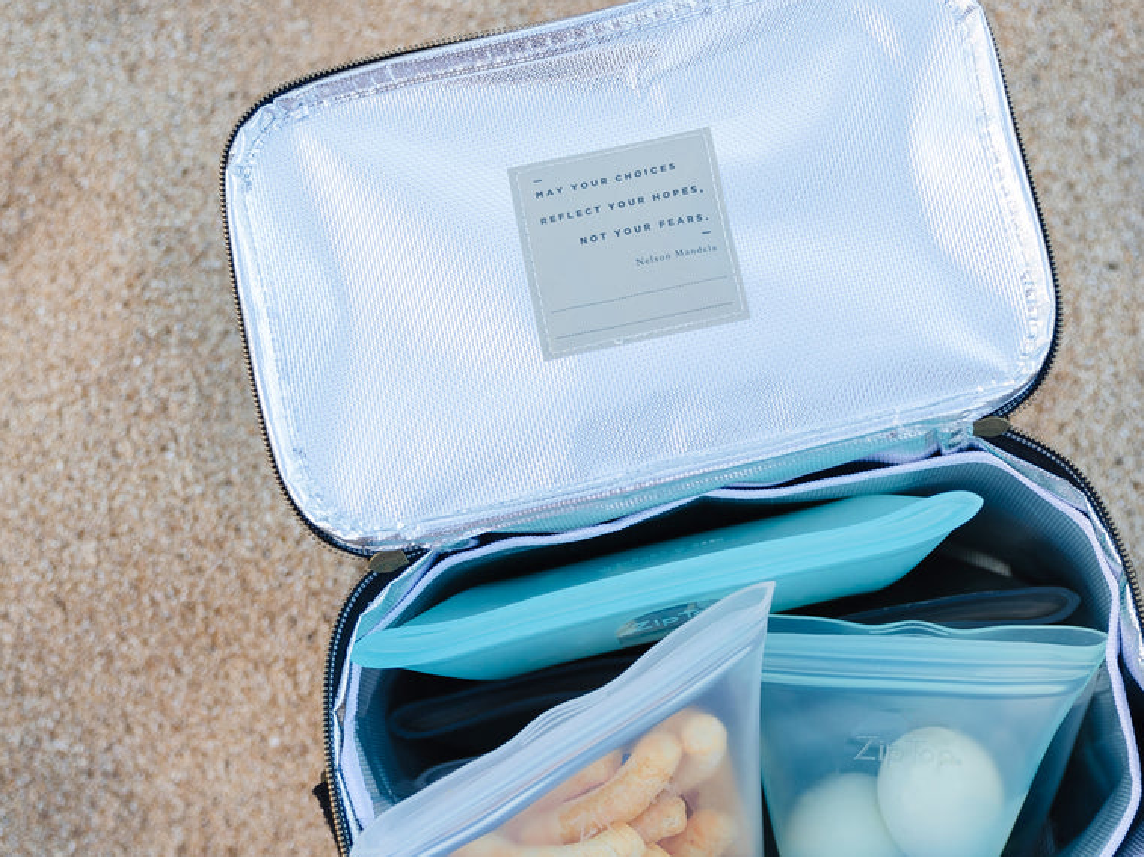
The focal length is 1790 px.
range to the clear silicone snack bag at 611,821: 52.3 centimetres.
farther from camera (the gray quote label patch at 627,243 vs pixel 35,738): Pixel 35,738.
the insulated lunch cooler at 687,403 camera distance: 53.8 centimetres.
viewer distance to pixel 569,139: 53.5 centimetres.
measured depth of pixel 925,700: 55.1 centimetres.
the insulated lunch cooler at 687,403 / the gray quote label patch at 627,243 distance: 5.1 centimetres.
